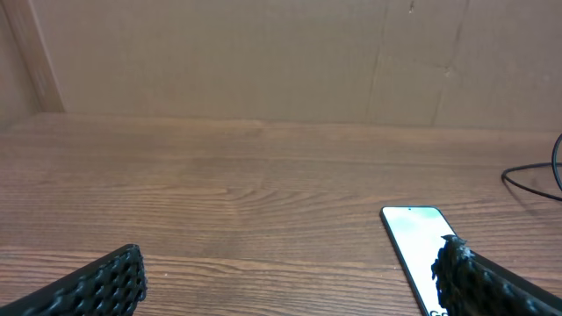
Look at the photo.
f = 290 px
In this image, how far are the gripper's fingertips from the phone at (x=416, y=224)? 0.297 metres
